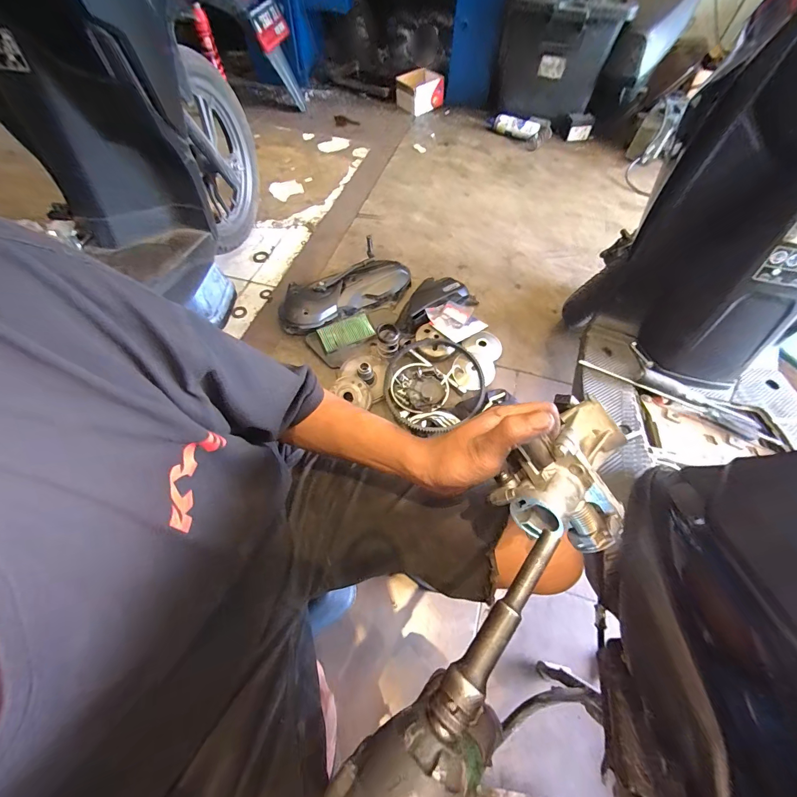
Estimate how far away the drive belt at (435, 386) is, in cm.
96.7
